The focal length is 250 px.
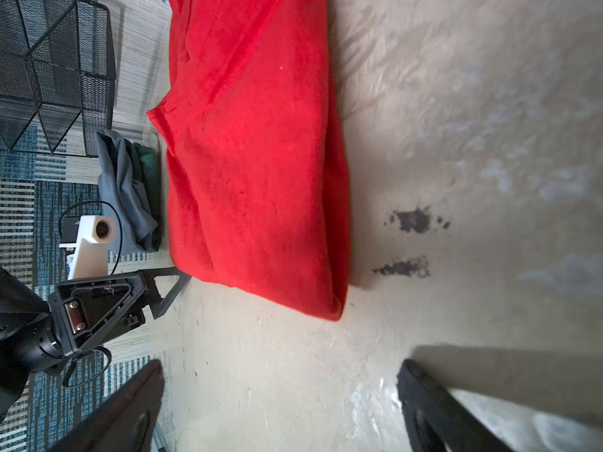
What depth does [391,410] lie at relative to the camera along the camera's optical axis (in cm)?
10.7

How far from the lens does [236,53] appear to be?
0.164 m

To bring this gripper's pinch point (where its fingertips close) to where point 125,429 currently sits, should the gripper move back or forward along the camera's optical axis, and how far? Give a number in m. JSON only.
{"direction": "back", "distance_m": 0.030}

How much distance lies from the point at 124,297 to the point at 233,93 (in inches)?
8.60

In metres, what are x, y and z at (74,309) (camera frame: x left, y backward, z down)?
(0.224, -0.233, 0.077)

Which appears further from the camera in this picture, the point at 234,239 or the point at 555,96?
the point at 234,239

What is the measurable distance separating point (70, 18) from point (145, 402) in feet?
1.855

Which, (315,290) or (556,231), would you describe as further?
(315,290)

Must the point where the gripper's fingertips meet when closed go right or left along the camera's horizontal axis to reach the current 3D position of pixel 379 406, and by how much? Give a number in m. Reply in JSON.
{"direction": "right", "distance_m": 0.042}

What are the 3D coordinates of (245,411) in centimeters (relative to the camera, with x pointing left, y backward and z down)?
(4.8, -21.0, 14.5)

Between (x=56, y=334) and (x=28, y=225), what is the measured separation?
1.712 feet

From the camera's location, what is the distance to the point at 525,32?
0.074m

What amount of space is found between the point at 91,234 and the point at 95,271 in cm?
4.3

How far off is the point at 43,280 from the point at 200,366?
1.926 ft

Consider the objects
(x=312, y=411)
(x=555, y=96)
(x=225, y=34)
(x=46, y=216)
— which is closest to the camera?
(x=555, y=96)

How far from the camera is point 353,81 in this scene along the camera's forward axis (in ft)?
0.387

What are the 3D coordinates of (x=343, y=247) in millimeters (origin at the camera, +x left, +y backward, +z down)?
(-18, -118, 9)

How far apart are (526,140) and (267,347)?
17.1 centimetres

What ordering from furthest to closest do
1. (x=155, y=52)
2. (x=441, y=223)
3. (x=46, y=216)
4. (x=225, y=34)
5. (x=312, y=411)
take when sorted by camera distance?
(x=46, y=216) > (x=155, y=52) > (x=225, y=34) > (x=312, y=411) > (x=441, y=223)

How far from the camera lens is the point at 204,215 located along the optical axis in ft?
0.665

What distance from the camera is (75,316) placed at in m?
0.231

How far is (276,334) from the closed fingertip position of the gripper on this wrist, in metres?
0.080

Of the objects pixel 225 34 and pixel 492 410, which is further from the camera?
pixel 225 34

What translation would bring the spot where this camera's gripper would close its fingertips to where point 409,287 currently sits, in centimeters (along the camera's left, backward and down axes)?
(-5.0, -0.6, -2.8)

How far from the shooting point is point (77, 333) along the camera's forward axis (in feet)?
0.749

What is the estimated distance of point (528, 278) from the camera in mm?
75

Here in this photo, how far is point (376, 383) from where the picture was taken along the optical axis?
0.112 meters
